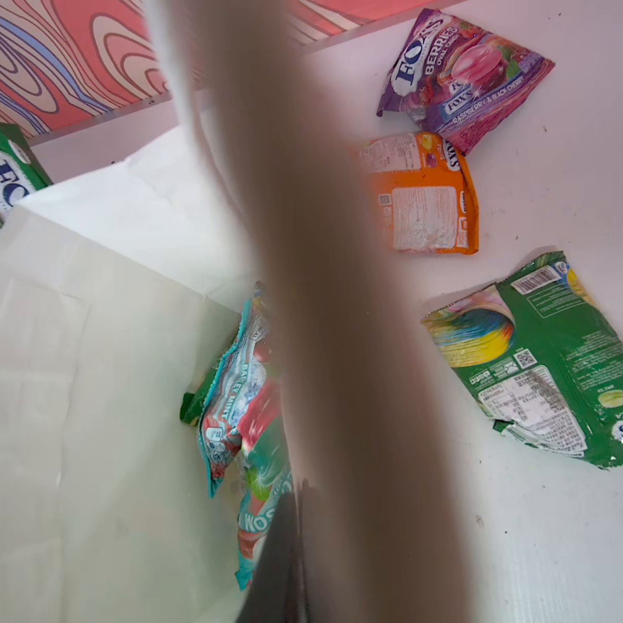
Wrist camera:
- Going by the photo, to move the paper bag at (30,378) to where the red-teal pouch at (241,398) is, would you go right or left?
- right
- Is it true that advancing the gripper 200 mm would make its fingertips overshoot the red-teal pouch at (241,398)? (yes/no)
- yes
